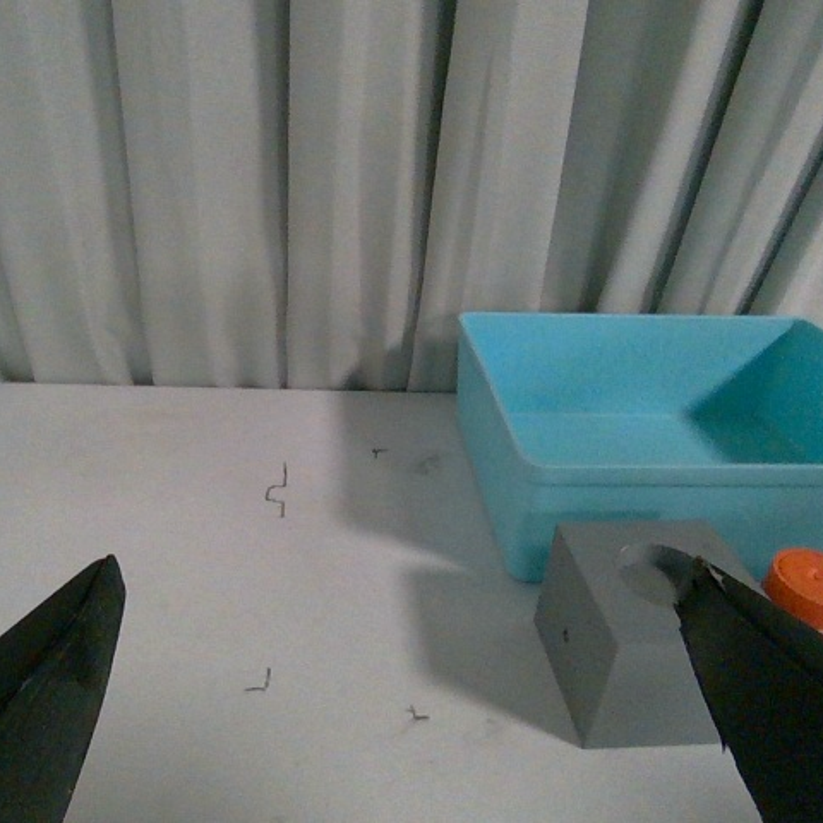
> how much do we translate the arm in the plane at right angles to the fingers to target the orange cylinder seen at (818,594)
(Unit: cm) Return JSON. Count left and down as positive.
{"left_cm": -24.7, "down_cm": 18.3}
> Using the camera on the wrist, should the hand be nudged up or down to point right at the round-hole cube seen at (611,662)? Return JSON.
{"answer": "down"}
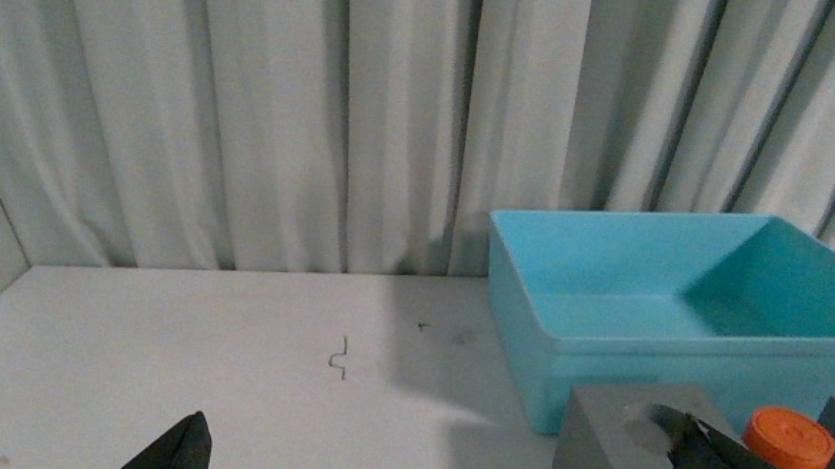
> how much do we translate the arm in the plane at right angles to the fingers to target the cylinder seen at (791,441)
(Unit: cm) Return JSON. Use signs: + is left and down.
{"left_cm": -25.0, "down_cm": 18.3}
